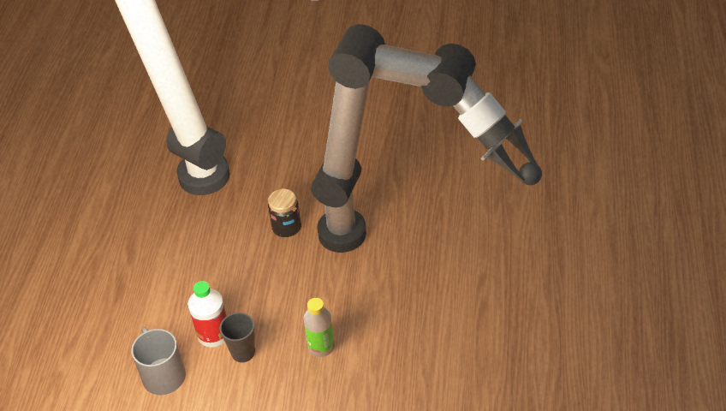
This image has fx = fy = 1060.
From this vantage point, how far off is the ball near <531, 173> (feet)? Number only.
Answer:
6.3
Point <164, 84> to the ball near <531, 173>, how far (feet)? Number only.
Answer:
2.5
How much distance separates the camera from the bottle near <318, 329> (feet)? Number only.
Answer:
6.6
